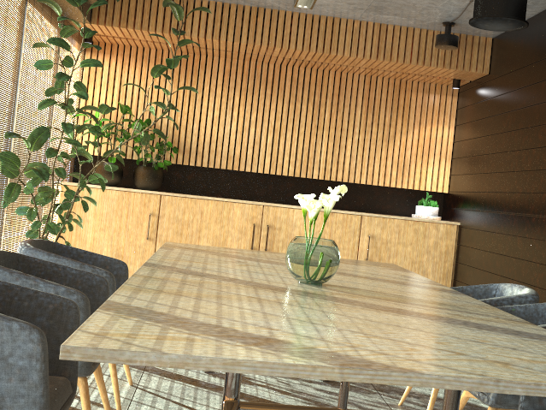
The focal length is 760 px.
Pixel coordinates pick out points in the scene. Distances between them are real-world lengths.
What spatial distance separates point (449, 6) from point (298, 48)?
1.84 metres

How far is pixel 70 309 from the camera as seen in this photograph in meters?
3.38

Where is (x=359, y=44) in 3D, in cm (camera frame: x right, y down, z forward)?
(100, -186, 874)

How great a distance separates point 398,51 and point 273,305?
6.27 m

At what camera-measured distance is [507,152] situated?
8024 millimetres

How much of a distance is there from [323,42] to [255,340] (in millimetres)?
6792

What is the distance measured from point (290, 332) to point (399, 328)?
52cm

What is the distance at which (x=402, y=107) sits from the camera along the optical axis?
994 centimetres

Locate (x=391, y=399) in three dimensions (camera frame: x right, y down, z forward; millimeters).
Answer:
(859, 1401, 5470)

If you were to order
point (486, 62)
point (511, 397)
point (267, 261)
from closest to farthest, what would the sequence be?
point (511, 397) → point (267, 261) → point (486, 62)

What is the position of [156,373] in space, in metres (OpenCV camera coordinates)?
(-0.84, 1.22, 5.58)

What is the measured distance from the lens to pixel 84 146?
27.1ft

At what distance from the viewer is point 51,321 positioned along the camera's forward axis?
335 centimetres

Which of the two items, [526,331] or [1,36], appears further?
[1,36]

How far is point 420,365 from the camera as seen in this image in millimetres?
2205

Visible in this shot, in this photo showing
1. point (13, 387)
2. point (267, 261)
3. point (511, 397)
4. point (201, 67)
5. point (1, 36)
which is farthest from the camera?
point (201, 67)

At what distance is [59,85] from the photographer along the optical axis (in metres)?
7.05

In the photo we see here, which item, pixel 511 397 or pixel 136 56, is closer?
pixel 511 397

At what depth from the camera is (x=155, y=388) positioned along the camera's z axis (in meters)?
5.18

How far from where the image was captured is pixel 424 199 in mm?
9788

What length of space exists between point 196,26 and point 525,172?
3.96 metres

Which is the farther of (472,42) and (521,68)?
(472,42)

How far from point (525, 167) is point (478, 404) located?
289cm
